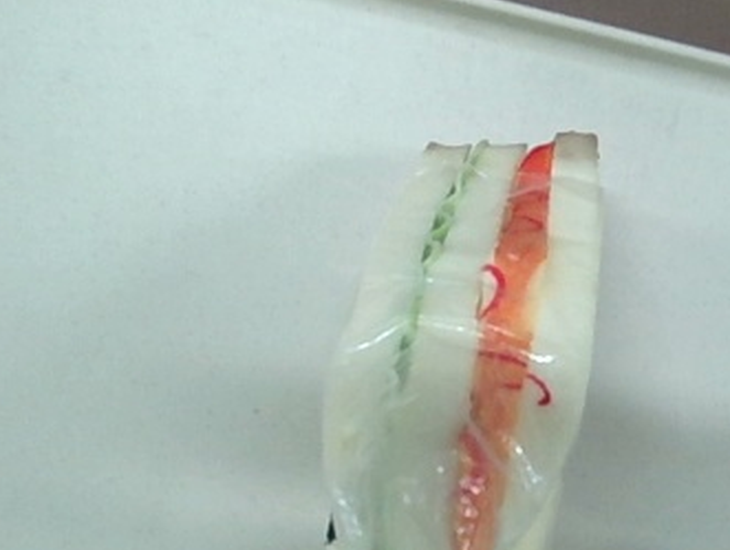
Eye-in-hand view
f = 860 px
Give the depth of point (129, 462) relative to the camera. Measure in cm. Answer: 28
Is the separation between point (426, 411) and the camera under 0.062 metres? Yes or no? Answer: no
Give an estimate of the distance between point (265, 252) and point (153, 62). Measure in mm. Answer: 65
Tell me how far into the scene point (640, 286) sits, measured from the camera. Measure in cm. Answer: 26
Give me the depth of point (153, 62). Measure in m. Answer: 0.27
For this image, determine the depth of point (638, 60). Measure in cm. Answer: 26
